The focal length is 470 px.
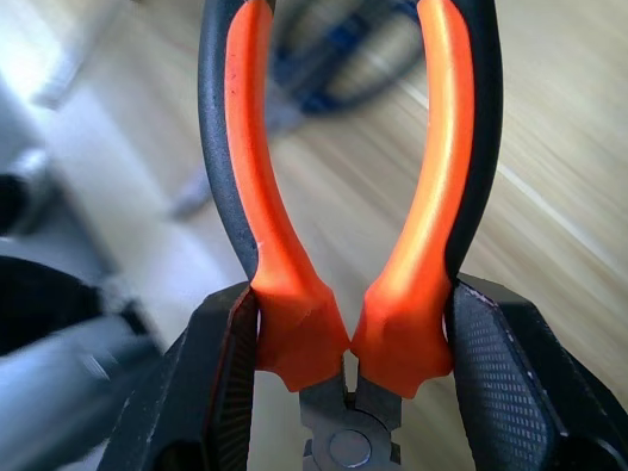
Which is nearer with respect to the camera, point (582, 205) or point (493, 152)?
point (493, 152)

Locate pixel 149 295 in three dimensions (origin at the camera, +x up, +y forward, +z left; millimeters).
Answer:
(-35, 273, 96)

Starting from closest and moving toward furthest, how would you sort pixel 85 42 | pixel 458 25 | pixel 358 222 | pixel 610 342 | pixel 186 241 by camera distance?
pixel 458 25
pixel 610 342
pixel 358 222
pixel 186 241
pixel 85 42

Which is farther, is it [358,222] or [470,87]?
[358,222]

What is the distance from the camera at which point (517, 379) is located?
6.4cm

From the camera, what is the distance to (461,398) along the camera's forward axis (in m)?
0.085

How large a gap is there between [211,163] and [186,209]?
0.633ft

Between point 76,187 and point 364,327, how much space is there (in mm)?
281

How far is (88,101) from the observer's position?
1.054ft

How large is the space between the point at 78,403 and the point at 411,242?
0.334 meters

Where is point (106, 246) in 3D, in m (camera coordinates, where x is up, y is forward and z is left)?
(-0.007, 0.291, 0.130)

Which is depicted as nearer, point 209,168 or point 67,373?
point 209,168

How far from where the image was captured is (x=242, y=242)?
3.44 inches

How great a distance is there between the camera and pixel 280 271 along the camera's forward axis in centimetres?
8.6

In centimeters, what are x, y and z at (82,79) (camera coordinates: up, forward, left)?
(11.0, 32.8, 16.2)

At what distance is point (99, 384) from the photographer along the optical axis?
346 mm

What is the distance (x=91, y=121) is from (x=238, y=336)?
0.971ft

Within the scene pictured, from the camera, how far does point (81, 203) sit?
0.305 meters

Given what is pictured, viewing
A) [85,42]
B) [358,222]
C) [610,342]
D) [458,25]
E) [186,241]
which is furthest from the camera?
[85,42]

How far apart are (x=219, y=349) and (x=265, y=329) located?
2.2cm

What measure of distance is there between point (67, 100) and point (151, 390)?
0.328 m

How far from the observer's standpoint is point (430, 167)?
8.4 centimetres

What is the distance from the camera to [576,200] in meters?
0.195
